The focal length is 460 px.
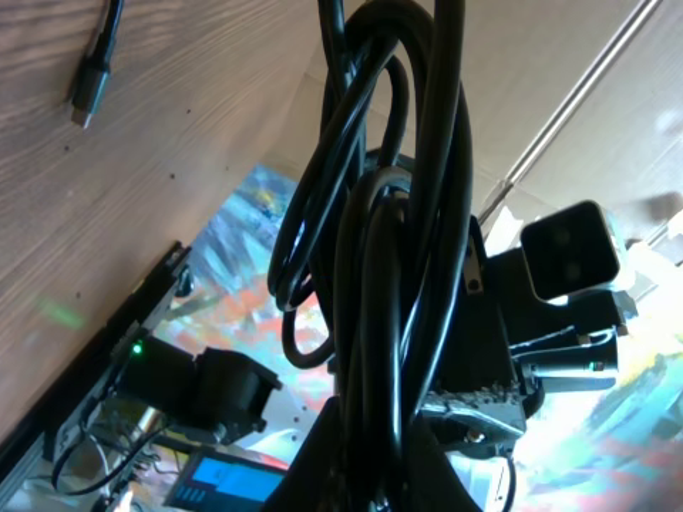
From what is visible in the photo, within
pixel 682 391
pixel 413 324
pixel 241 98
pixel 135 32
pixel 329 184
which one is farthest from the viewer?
pixel 682 391

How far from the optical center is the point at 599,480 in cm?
144.8

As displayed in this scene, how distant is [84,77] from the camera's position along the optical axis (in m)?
0.222

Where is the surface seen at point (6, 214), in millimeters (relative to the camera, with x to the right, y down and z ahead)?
(-154, -19, 225)

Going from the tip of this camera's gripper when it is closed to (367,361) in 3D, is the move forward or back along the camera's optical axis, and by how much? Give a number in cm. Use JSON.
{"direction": "back", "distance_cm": 1.8}

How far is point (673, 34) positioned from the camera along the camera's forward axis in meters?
0.657

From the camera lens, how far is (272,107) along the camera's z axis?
706mm

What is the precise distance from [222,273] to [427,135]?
120.1cm

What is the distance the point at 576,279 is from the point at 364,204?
163 mm

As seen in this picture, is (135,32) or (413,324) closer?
(413,324)

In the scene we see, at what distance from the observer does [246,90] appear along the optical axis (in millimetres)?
516

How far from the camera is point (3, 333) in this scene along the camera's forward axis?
0.931 ft

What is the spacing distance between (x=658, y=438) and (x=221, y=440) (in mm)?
1349

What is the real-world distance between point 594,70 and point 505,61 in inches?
5.59

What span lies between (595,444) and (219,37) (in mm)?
1493

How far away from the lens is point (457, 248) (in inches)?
3.33

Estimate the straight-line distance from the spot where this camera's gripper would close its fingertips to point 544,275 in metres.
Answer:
0.161

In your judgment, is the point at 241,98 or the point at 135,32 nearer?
the point at 135,32

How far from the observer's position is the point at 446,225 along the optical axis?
8.5 cm

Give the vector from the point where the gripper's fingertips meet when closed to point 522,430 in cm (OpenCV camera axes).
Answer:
(7.3, 4.3, 10.3)

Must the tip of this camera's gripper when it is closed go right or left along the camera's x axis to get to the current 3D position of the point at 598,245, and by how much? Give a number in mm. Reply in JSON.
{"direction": "right", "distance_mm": 114}

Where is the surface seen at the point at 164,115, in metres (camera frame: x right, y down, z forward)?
(-0.125, -0.099, 0.338)

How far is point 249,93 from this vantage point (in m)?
0.530

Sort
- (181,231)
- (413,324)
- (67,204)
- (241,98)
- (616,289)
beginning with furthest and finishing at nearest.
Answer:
(181,231)
(241,98)
(67,204)
(616,289)
(413,324)

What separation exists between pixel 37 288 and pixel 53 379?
15.5 cm

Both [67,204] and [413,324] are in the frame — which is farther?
[67,204]

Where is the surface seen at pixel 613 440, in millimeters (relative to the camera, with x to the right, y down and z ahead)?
(809, 548, 1300)
